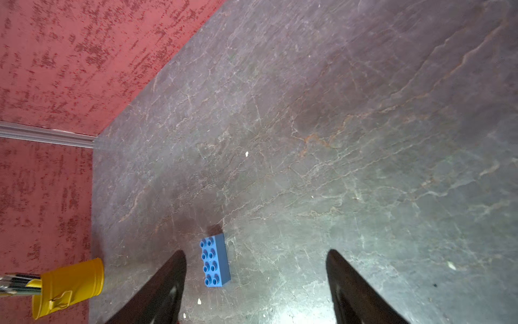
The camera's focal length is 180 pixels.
<question>how to center the jaws on the studs-up blue brick? left or right, up or down, how much</question>
<answer>61 mm to the left, then 156 mm down</answer>
<question>Robot self-check: advance 62 mm in gripper direction; still short of the studs-up blue brick? True or false?</question>
<answer>true</answer>
